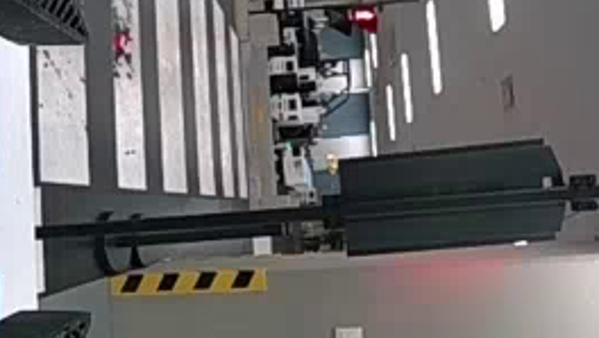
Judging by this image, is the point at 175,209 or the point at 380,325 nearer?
the point at 380,325

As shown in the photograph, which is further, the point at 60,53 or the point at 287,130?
the point at 287,130

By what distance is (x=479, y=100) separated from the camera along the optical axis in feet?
15.268

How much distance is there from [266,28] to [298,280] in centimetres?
575.7

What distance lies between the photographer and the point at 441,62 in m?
5.833

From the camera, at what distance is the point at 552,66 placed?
336.9 cm

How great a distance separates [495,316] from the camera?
2225 mm

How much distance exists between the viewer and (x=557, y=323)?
2.201 metres

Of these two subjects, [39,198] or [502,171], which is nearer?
[502,171]

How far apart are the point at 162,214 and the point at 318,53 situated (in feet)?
19.379

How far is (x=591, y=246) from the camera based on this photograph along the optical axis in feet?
8.224

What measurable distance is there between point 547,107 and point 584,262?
60.81 inches

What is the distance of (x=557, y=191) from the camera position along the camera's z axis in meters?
1.576

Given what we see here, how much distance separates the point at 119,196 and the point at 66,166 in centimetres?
54.4

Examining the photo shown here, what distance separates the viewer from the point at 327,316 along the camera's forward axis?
229.8 cm

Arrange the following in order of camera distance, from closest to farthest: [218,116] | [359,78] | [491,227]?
[491,227]
[218,116]
[359,78]

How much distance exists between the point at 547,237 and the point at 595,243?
4.133 feet

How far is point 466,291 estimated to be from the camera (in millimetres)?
2245

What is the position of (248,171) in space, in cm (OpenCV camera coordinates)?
(-74.4, 3.4, 704.4)

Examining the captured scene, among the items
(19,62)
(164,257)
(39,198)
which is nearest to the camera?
(19,62)

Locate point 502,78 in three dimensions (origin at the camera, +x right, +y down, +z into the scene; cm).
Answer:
(165.2, -74.3, 415.3)

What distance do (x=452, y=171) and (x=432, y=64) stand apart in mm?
4630

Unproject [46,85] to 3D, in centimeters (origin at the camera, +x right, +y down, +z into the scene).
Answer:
(-105.8, -35.1, 198.5)
